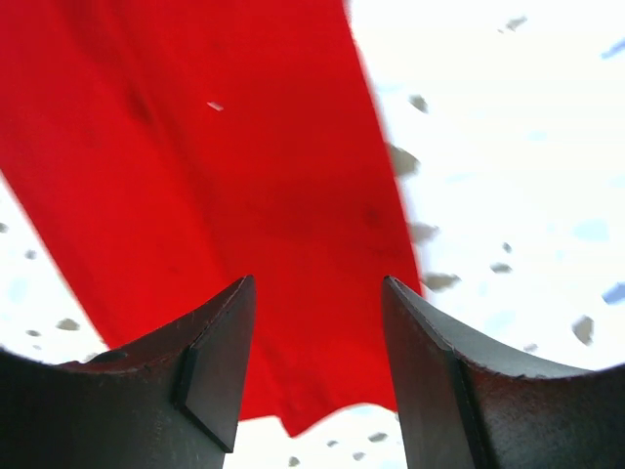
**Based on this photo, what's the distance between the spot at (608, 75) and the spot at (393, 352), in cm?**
14.9 cm.

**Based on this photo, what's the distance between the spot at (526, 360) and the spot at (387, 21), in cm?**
15.1 cm.

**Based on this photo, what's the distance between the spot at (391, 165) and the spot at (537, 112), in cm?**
6.9 cm.

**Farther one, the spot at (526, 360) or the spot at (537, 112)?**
The spot at (537, 112).

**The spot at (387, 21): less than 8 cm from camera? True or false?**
False.

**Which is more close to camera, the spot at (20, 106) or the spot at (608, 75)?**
The spot at (608, 75).

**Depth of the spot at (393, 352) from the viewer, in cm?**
13.1 cm.

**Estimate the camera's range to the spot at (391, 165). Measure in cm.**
18.8 cm.

